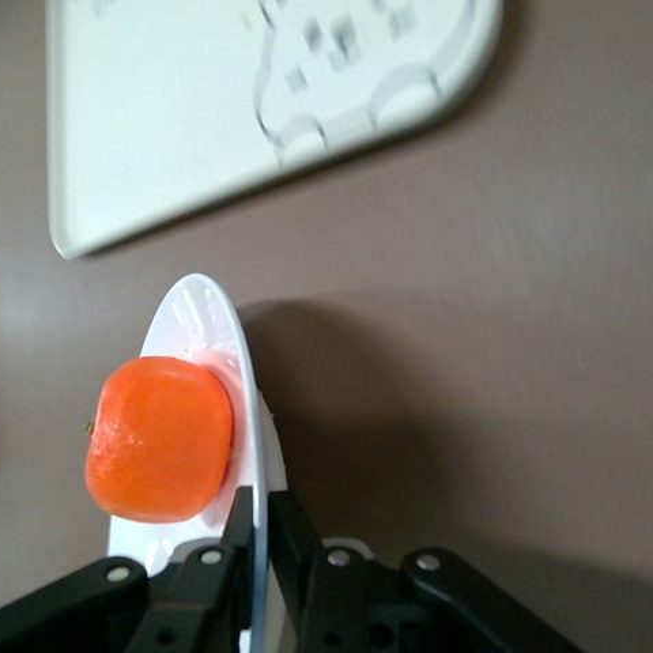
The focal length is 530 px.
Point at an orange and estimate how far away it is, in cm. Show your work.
Pixel: (159, 449)
Endpoints: (146, 521), (176, 357)
Size in pixels = √((176 − 146)² + (521 − 357)²) = 167 px
True size ≈ 6.1 cm
Distance from the camera = focal length × true size / size in pixels = 530 × 6.1 / 167 = 19.4 cm
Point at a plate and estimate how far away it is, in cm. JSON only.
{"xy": [195, 327], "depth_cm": 22.7}
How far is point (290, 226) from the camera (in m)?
0.250
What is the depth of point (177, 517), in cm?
19.5
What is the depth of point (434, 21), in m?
0.191
